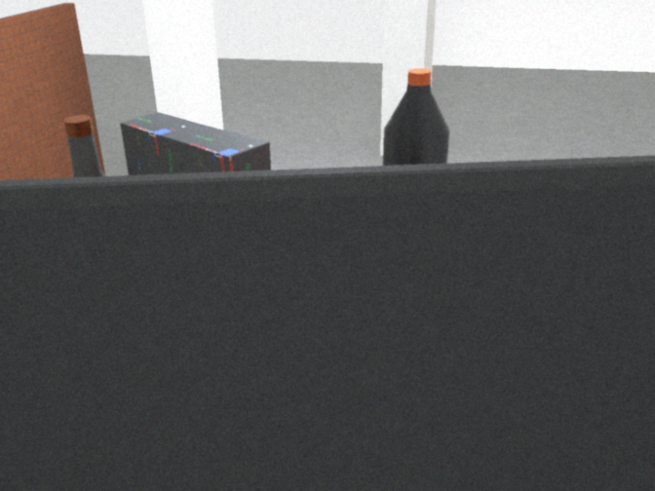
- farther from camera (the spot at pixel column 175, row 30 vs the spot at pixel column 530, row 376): The spot at pixel column 175, row 30
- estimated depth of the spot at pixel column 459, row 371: 28 cm
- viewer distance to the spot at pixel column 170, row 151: 73 cm
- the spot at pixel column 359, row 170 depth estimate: 24 cm
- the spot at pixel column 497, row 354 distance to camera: 28 cm
